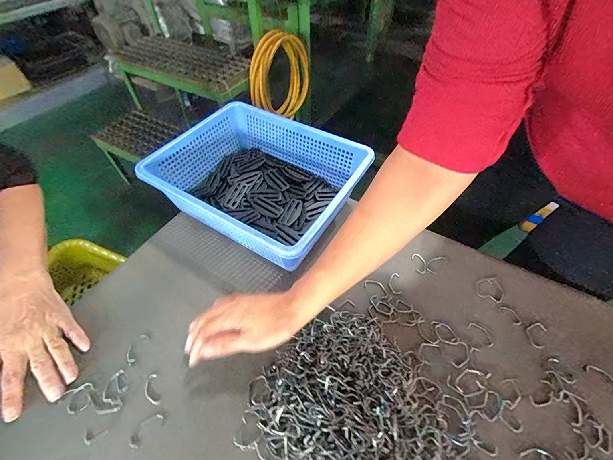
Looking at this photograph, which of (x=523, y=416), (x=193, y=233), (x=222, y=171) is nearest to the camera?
(x=523, y=416)

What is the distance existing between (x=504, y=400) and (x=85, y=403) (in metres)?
0.48

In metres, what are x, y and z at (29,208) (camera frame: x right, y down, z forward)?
(-0.459, -0.035, 0.468)

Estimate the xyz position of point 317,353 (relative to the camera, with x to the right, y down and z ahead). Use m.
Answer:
(0.013, 0.149, 0.341)

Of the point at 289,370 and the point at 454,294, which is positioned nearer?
the point at 289,370

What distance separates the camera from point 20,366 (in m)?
0.34

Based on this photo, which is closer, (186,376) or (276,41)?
(186,376)

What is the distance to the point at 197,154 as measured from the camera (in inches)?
20.28

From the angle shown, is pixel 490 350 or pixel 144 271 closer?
pixel 490 350

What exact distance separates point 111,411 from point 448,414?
380 mm

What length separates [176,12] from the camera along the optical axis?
2042 millimetres

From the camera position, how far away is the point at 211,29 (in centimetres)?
172.4

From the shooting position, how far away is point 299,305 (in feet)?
0.99

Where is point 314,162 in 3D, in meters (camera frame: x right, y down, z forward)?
(0.014, -0.126, 0.523)

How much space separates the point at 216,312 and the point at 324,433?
0.562ft

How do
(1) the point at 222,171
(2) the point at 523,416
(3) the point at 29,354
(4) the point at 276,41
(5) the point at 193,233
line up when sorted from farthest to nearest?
(4) the point at 276,41, (1) the point at 222,171, (5) the point at 193,233, (3) the point at 29,354, (2) the point at 523,416

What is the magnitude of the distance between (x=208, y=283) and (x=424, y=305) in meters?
0.32

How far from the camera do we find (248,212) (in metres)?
0.48

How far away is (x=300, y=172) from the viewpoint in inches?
21.13

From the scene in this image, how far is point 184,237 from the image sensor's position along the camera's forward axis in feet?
1.55

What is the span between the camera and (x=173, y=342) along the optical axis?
36.8 cm

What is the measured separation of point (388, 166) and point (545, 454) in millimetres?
339

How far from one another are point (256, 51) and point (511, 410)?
1.28 metres
